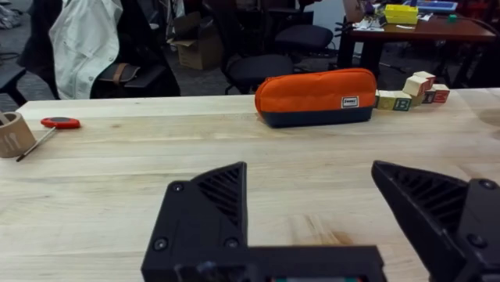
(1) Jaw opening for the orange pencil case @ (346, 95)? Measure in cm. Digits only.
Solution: 9.8
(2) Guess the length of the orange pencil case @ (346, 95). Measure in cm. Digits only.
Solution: 23.3
